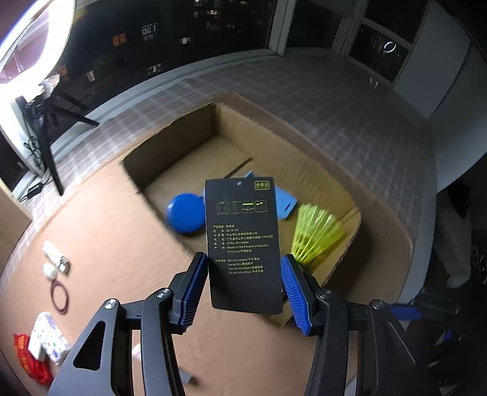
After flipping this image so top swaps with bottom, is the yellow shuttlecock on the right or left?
Right
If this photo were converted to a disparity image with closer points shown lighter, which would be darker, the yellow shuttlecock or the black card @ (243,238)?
The yellow shuttlecock
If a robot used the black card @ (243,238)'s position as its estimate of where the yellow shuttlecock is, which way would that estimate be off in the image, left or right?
Left
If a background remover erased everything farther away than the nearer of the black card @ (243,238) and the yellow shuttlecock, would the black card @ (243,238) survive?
Yes
